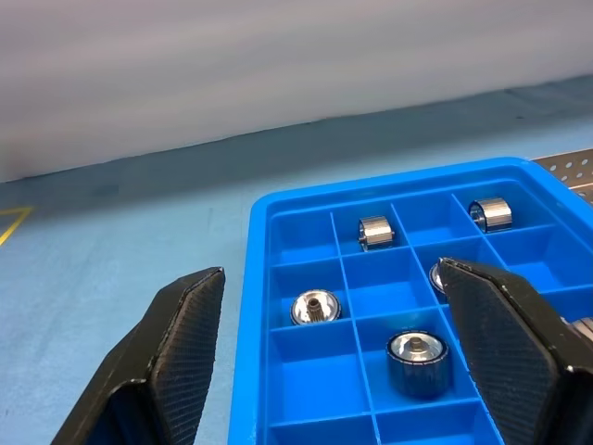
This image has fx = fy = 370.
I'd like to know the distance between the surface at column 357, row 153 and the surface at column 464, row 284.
386mm.
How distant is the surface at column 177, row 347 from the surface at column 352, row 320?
161mm.
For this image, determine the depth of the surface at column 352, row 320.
217mm.
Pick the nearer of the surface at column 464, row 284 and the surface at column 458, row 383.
The surface at column 464, row 284.
